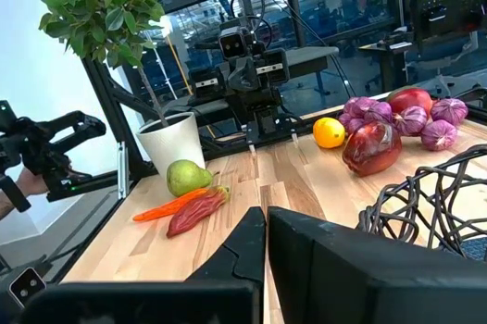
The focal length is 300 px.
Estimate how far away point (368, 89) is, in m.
3.724
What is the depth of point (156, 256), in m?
0.436
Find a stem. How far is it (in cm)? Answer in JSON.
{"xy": [142, 72], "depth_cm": 58.6}
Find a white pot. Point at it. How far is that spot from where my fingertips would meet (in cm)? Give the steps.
Where the fingertips would meet: pixel (266, 217), depth: about 10.9 cm
White pot: pixel (170, 143), depth: about 60.2 cm
Ahead = object depth - fingertip depth = 60.2 - 10.9 = 49.3 cm
Right of the fingertips: about -14.5 cm
Down from the fingertips: about -6.4 cm
Distance = sqrt(ahead^2 + right^2 + down^2) = sqrt(49.3^2 + (-14.5)^2 + (-6.4)^2) = 51.8 cm
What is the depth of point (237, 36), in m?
0.567
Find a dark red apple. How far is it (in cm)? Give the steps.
Location: (372, 151)
Opposite edges: (351, 170), (393, 128)
Size in the image = sqrt((393 - 351)^2 + (170 - 128)^2) = 59 px
Physical size: about 8.9 cm
Distance from the camera = focal length * physical size / size in the image = 300 * 8.9 / 59 = 45.3 cm
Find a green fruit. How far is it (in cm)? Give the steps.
Location: (189, 177)
Opposite edges: (166, 183), (203, 169)
Size in the image = sqrt((203 - 166)^2 + (183 - 169)^2) = 40 px
Physical size: about 7.5 cm
Distance from the camera = focal length * physical size / size in the image = 300 * 7.5 / 40 = 56.2 cm
